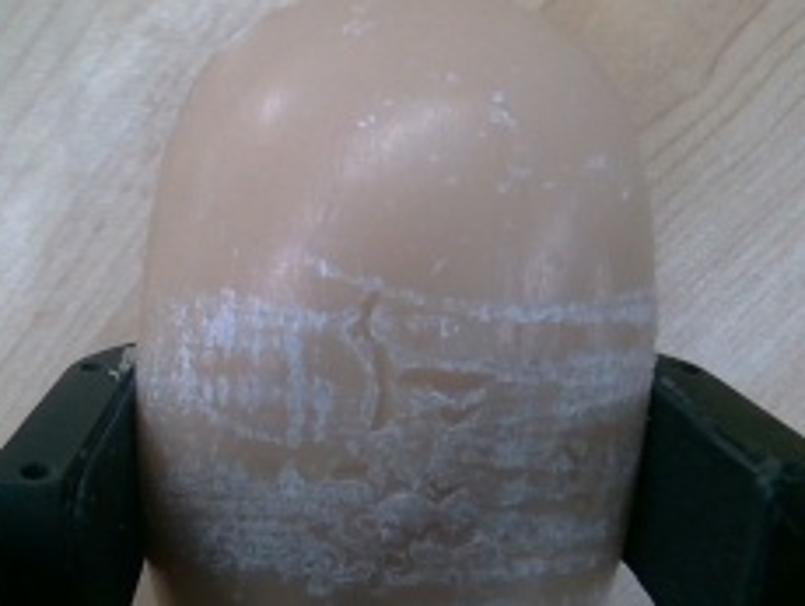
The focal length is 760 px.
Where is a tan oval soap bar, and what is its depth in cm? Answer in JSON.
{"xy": [400, 310], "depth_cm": 6.7}
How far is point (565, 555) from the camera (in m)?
0.076
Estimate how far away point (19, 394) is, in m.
0.111
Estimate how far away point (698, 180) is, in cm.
10.3
